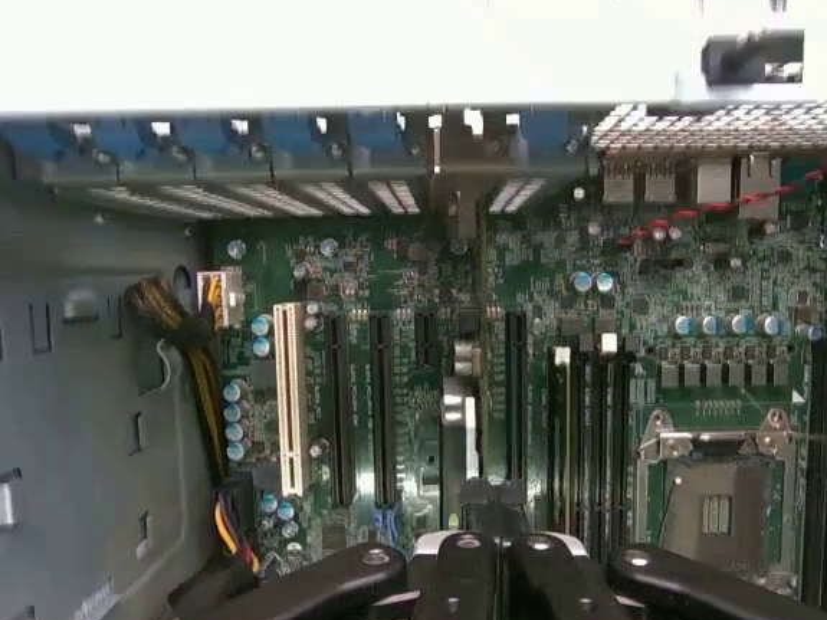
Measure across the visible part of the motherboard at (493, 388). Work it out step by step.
Actual size ≈ 27.1 cm
Endpoints: (226, 400), (810, 375)
Apparent size = sqrt((810 - 226)^2 + (400 - 375)^2) = 585 px
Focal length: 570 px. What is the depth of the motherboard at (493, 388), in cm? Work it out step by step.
Depth = focal length * actual size / apparent size = 570 * 27.1 / 585 = 26.4 cm
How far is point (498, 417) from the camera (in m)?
0.26
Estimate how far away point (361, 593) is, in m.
0.09
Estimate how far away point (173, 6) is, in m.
0.10
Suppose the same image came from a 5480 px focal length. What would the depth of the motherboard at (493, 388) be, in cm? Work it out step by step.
Depth = focal length * actual size / apparent size = 5480 * 27.1 / 585 = 253.9 cm
